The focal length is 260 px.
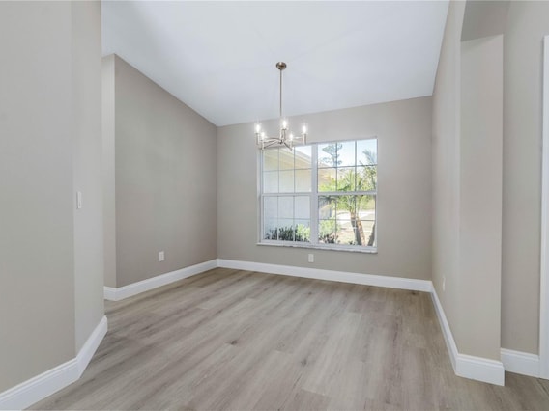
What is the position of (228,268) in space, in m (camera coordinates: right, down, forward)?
(-0.77, 1.07, 4.50)

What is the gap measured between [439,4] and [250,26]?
1.62m

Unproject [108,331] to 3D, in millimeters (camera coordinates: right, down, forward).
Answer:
(-1419, 1083, 2325)

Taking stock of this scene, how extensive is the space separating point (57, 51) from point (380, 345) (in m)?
2.96

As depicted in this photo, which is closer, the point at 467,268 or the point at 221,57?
the point at 467,268

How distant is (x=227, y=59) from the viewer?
3.02 meters

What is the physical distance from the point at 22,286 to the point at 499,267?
274 cm

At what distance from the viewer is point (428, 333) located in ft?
7.15

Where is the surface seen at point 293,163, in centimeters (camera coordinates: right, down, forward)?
(31, -67, 420)

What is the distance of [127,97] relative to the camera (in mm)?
3238

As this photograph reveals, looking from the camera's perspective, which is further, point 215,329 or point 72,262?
point 215,329

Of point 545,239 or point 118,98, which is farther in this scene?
point 118,98

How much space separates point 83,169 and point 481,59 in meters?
2.69

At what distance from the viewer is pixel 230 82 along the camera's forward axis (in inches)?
136

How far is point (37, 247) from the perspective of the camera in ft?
5.05

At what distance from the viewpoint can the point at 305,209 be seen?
13.5ft

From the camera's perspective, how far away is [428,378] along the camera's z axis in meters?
1.61

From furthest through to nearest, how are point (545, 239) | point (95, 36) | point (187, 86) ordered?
point (187, 86), point (95, 36), point (545, 239)

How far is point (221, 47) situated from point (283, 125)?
110cm

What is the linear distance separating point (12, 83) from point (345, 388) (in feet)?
8.22

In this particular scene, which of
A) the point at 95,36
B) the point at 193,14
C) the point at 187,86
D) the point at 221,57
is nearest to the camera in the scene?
the point at 95,36

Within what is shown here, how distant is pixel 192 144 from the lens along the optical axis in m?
4.17

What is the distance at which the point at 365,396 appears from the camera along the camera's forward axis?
148 centimetres
